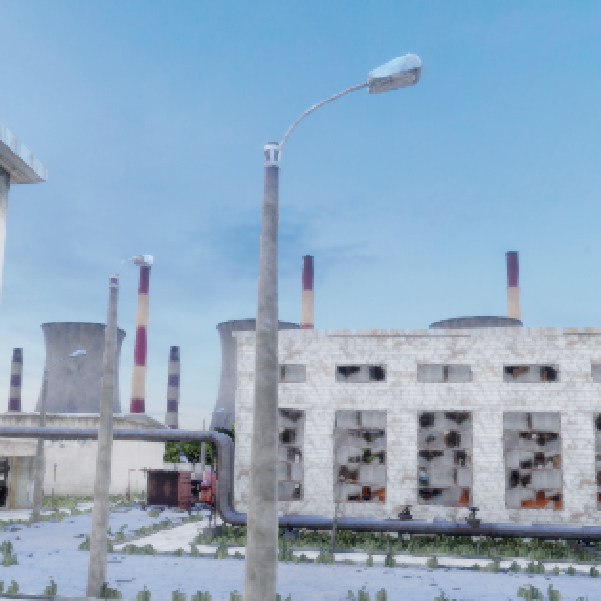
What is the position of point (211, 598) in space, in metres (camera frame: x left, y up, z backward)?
(2.33, -7.84, -14.95)

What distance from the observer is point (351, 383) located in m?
33.9

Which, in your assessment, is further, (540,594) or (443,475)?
(443,475)

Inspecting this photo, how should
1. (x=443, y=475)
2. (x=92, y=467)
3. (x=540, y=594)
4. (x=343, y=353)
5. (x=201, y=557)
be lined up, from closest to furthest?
(x=540, y=594) → (x=201, y=557) → (x=343, y=353) → (x=443, y=475) → (x=92, y=467)

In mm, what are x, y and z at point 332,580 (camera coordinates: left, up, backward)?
(-1034, -9196, -18821)

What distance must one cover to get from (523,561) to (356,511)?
32.7 ft

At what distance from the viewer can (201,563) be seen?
841 inches

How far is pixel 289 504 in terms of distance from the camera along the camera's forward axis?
32.5 m

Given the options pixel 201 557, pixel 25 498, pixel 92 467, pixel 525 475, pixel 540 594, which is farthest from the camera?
pixel 92 467

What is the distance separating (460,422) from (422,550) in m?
24.9

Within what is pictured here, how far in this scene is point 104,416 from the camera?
16354mm

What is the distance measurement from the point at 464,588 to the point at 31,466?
3496cm

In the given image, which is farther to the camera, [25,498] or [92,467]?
[92,467]

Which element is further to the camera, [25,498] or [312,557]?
[25,498]

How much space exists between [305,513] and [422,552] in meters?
8.32

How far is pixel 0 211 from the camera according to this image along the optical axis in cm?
1341

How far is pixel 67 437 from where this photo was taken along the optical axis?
30.5 metres

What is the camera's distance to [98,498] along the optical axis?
15.7 metres

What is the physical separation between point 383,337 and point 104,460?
69.1 feet

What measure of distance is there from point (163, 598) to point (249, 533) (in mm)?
8563

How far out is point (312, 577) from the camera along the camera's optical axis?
19388 mm

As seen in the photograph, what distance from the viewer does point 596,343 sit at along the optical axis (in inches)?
1302

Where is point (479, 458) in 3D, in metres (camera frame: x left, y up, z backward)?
(-9.50, -8.59, -32.06)
